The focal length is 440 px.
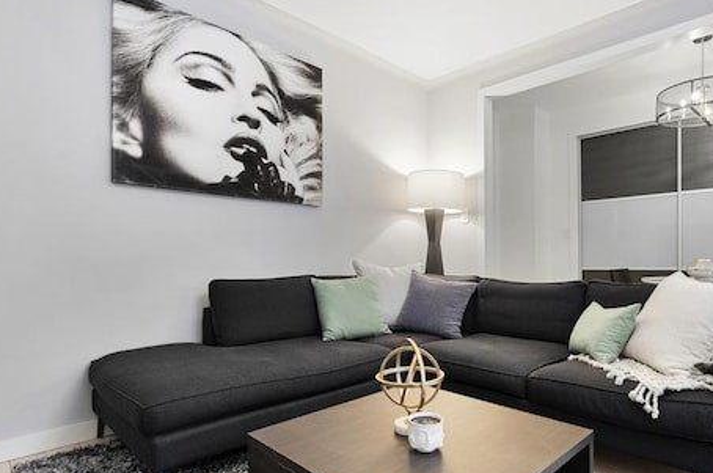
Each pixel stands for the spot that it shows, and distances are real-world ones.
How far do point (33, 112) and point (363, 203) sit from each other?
210 centimetres

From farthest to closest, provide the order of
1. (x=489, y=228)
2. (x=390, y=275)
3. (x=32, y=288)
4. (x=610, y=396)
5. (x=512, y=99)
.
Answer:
(x=512, y=99)
(x=489, y=228)
(x=390, y=275)
(x=32, y=288)
(x=610, y=396)

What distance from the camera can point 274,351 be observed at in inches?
87.6

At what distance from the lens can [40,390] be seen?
214cm

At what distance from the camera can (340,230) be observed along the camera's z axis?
3.43 m

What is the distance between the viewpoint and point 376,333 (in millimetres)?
2714

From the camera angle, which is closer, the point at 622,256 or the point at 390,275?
the point at 390,275

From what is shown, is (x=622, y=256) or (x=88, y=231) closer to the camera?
(x=88, y=231)

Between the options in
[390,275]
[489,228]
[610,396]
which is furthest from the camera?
[489,228]

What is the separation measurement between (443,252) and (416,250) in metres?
0.25

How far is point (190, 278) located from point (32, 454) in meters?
1.08

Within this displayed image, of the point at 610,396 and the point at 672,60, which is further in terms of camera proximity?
the point at 672,60

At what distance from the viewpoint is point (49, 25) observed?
2276 mm

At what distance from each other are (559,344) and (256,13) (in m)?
2.79

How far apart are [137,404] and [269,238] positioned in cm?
154

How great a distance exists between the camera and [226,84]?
284cm

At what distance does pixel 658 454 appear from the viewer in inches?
59.9

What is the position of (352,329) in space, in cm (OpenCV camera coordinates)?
(-2, 56, 264)

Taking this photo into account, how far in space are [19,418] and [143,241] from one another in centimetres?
98

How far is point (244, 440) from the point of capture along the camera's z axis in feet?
6.00

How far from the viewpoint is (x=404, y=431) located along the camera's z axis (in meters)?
1.32

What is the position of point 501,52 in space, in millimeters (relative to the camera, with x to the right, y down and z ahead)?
(1168, -1449, 3562)

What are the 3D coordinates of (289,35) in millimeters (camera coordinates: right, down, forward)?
(-441, -1367, 3210)
